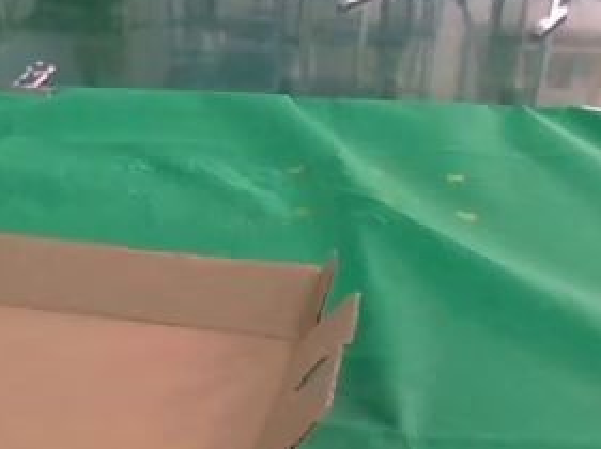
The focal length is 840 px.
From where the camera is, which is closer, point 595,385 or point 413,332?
point 595,385

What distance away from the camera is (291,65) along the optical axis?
125.75 inches

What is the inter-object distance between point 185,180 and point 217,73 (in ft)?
8.500

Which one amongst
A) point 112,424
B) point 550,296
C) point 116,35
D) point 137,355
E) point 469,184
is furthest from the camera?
point 116,35

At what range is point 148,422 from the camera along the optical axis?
1.053 ft

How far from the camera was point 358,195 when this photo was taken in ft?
1.837

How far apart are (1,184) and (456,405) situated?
1.142ft

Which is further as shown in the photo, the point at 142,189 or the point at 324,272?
the point at 142,189

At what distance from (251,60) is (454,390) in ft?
9.598

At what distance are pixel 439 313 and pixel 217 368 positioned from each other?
0.130 metres

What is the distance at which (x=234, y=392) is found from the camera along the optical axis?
348mm

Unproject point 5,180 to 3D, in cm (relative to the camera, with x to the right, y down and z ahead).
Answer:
(-20.2, -3.0, 56.4)

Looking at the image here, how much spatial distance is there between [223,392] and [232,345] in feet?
0.151

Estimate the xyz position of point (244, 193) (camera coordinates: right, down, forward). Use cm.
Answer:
(-3.8, -2.0, 56.1)

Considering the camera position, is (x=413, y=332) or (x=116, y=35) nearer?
(x=413, y=332)

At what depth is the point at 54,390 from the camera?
0.343 m

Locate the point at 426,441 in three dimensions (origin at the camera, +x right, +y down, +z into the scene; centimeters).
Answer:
(5.2, 9.1, 34.9)

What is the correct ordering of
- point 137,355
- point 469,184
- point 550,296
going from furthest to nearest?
1. point 469,184
2. point 550,296
3. point 137,355

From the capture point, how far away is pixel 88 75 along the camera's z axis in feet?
10.133

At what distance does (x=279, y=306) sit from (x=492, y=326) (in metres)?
0.109

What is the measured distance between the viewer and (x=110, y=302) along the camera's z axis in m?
0.423

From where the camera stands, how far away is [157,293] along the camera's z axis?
1.393 feet

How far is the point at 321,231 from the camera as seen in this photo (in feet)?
1.695
